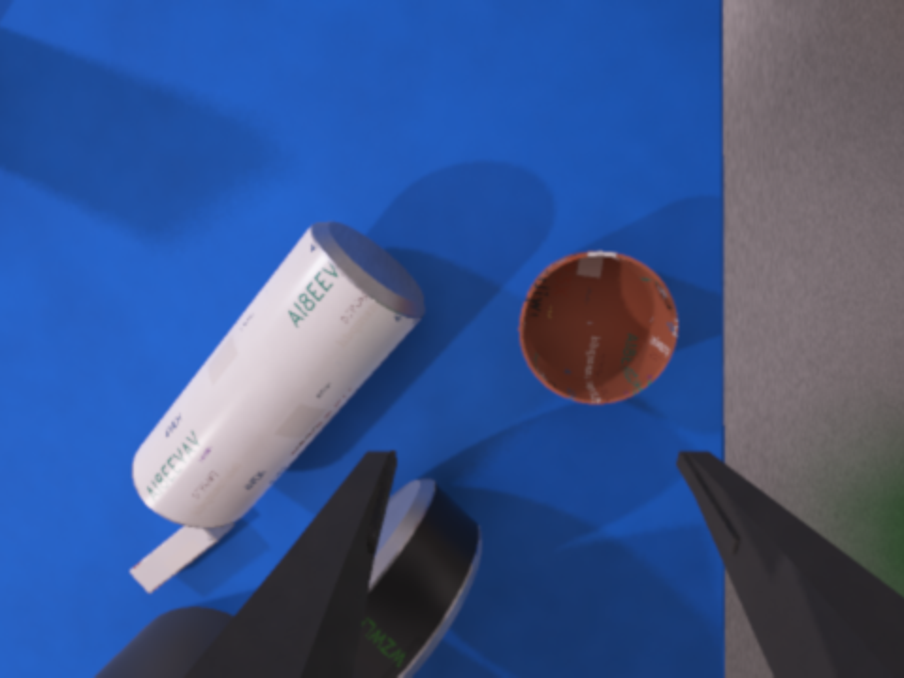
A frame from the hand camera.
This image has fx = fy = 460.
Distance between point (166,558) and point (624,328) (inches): 9.9 inches
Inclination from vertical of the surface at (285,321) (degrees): 78°
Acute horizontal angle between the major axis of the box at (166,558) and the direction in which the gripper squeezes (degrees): 39°
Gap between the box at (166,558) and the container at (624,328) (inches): 7.1 inches
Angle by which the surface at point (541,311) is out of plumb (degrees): 90°
